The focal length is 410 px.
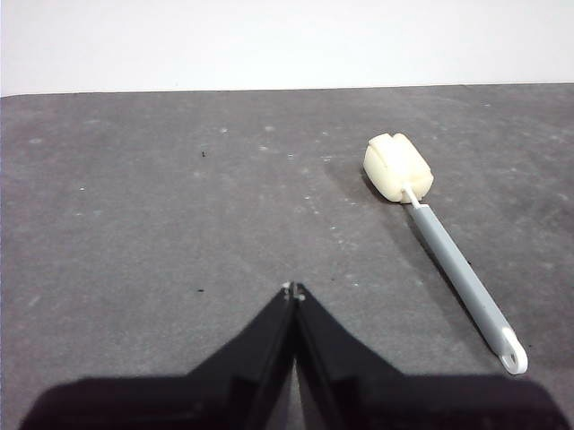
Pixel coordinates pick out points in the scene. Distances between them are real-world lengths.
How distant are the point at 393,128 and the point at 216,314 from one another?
42.8 cm

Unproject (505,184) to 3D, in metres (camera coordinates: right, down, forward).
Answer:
(0.241, -0.036, 0.466)

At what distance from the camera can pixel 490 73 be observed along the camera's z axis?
2.648 feet

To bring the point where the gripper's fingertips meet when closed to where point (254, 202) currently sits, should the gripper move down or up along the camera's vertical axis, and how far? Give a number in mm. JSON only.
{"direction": "up", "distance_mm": 40}

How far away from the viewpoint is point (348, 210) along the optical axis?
1.328 ft

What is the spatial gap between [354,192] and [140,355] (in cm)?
27.0

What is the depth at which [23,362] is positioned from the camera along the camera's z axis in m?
0.245

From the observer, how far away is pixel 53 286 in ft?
0.985

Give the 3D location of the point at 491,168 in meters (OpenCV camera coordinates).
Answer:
(0.240, -0.057, 0.498)

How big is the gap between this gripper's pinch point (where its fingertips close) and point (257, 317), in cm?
2.9

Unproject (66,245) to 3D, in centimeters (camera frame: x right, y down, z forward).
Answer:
(-18.9, 2.5, 34.2)

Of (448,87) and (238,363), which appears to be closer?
(238,363)

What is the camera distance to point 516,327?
11.04 inches

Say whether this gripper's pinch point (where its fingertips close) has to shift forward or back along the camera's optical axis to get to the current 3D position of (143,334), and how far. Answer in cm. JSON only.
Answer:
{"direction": "forward", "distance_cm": 13.3}

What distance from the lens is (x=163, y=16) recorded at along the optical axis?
657 mm

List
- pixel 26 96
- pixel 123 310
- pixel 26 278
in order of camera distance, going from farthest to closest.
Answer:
pixel 26 96
pixel 26 278
pixel 123 310

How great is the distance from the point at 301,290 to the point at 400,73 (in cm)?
74.1

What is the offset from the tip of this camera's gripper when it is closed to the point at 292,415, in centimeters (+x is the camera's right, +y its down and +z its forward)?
(0.0, 8.1, 8.9)

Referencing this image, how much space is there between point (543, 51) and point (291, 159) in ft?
2.056

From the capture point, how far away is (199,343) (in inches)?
10.25

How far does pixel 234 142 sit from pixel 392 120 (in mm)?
255

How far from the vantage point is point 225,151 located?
1.693 feet

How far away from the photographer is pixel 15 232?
355 mm

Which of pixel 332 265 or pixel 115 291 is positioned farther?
pixel 332 265

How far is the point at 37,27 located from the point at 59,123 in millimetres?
185

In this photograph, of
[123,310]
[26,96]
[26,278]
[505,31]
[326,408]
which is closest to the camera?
[326,408]
